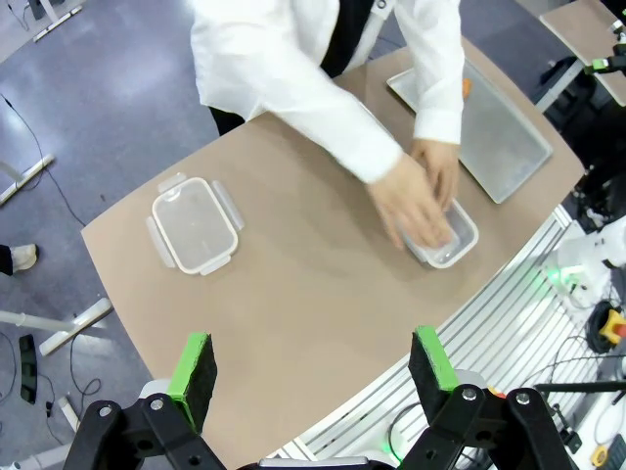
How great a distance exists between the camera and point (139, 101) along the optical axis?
179.0 cm

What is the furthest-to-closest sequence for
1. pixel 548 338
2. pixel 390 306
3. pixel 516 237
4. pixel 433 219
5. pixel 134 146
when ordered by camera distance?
pixel 134 146
pixel 548 338
pixel 516 237
pixel 390 306
pixel 433 219

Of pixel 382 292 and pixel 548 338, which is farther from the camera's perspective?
pixel 548 338

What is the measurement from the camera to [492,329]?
79.7 centimetres

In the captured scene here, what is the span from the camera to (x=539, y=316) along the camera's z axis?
2.675 feet

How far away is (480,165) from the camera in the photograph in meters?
0.77

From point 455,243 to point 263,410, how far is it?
50.4 centimetres

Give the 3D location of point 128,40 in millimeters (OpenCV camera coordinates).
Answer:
(-1277, -1384, 1957)

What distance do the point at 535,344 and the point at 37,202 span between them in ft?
7.67

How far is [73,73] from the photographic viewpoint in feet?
6.08

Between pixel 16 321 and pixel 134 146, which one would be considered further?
pixel 134 146

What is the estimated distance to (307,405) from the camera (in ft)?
1.97

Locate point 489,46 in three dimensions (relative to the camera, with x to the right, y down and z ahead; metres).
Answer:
(1.339, -1.465, 2.175)

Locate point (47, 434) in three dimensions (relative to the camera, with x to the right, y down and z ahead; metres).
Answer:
(-1.317, 0.963, 1.210)

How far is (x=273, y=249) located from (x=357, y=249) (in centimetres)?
16.4

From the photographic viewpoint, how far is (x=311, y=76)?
498 millimetres

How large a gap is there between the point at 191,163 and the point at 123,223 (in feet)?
0.64

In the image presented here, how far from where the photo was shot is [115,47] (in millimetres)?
1933

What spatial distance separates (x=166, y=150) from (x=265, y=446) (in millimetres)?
1558

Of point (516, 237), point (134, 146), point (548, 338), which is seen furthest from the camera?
point (134, 146)

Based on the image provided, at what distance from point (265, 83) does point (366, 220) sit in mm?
338

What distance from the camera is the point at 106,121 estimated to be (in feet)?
5.71

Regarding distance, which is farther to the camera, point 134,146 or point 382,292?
point 134,146
